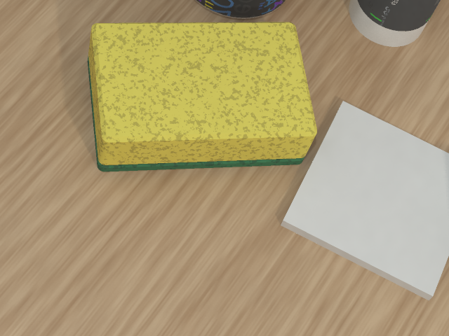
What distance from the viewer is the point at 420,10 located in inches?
22.18

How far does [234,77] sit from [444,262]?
0.460 feet

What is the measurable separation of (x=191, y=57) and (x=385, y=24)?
0.120m

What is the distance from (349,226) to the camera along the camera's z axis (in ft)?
1.716

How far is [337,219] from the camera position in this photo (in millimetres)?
524

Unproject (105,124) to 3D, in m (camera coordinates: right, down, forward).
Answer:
(-0.056, -0.020, 0.495)

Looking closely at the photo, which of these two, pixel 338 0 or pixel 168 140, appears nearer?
pixel 168 140

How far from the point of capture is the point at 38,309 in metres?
0.479

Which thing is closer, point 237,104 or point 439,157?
point 237,104

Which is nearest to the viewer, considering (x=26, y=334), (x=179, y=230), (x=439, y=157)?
(x=26, y=334)

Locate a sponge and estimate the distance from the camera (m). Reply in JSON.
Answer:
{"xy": [198, 95], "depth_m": 0.513}

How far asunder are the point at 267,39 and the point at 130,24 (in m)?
0.071

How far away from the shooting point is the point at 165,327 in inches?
19.14

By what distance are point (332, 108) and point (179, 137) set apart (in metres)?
0.103

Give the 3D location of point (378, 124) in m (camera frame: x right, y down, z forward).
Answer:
(0.082, -0.023, 0.556)

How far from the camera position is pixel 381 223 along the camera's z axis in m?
0.527

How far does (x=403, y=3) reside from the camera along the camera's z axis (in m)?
0.557

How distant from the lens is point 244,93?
51.8 cm
